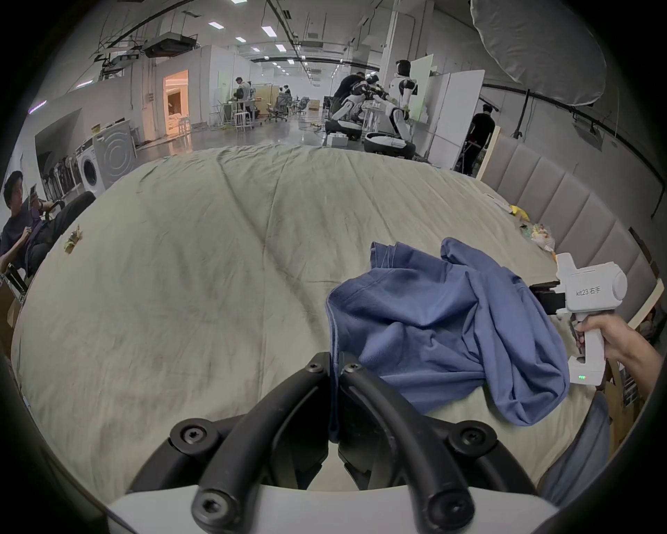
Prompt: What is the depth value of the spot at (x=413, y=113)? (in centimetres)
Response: The spot at (x=413, y=113) sits about 267.2 centimetres away.

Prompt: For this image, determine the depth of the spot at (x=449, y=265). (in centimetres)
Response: I'd say 25.0 centimetres.

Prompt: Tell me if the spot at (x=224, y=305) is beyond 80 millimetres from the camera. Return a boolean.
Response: true

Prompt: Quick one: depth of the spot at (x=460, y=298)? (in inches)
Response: I'd say 7.6 inches.

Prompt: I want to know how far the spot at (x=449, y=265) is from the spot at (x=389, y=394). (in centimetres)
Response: Just about 23.7 centimetres.

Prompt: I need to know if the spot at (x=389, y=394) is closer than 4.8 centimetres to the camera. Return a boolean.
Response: false

